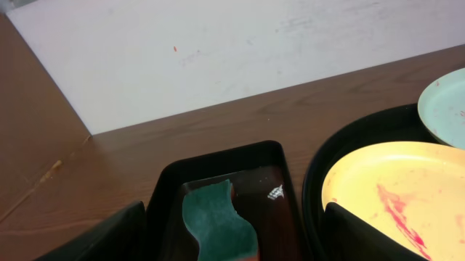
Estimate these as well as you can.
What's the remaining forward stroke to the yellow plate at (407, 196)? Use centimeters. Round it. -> 13 centimeters
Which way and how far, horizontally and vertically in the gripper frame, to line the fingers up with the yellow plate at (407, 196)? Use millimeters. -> right: 190 millimeters; down: 105 millimeters
